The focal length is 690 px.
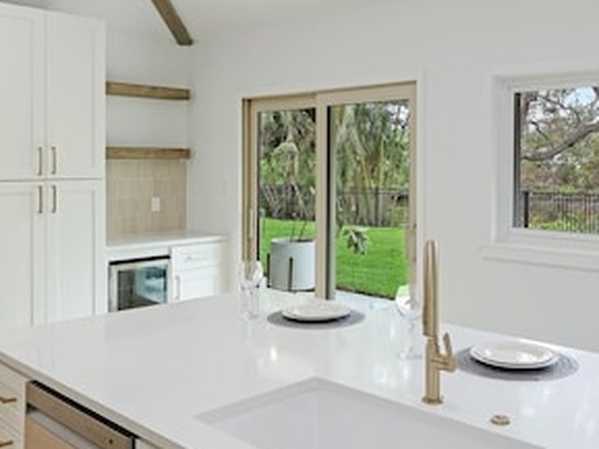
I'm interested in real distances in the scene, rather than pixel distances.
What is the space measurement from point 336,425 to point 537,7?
2.32 m

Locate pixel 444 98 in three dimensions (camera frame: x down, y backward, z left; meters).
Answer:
(-0.66, -3.50, -0.76)

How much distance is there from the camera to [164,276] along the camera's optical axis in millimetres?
4753

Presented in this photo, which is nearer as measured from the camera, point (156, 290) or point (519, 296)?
point (519, 296)

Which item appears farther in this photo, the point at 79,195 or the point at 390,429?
the point at 79,195

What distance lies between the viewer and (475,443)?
136 centimetres

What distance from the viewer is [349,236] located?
4.32 metres

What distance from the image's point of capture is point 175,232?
5246 millimetres

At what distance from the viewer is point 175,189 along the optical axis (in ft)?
17.7

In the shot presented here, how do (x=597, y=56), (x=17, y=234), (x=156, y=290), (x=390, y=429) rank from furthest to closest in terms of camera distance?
1. (x=156, y=290)
2. (x=17, y=234)
3. (x=597, y=56)
4. (x=390, y=429)

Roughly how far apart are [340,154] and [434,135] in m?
0.90

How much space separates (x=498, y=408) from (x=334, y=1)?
9.90ft

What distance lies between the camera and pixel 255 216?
16.1ft

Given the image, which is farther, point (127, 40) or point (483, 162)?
point (127, 40)

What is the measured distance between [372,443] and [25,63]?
10.8 feet

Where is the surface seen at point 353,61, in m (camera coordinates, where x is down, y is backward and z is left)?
(-0.97, -3.99, -0.32)

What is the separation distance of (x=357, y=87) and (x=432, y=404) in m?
2.84

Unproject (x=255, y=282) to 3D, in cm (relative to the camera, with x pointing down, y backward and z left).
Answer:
(18, -226, 13)

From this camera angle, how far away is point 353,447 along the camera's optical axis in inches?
62.1

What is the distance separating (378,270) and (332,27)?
150cm

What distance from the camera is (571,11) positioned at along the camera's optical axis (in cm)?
295

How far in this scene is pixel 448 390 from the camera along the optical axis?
5.14ft

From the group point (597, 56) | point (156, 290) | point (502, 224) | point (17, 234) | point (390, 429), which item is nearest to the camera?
point (390, 429)
